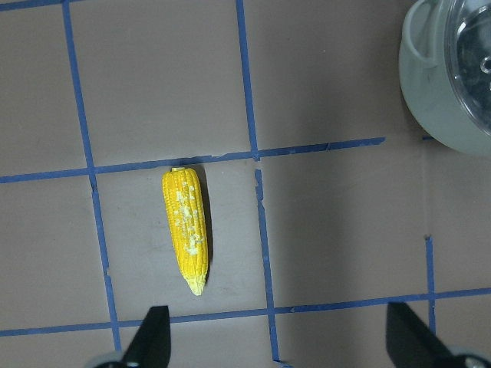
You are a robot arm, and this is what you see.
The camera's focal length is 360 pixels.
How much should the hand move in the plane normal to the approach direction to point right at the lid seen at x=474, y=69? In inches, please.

right by 9.0 / up by 6.2

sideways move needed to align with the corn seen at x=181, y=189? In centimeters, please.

left by 10.2

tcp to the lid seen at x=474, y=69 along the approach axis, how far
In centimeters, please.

24.2

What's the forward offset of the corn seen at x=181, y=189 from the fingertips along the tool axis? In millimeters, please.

310

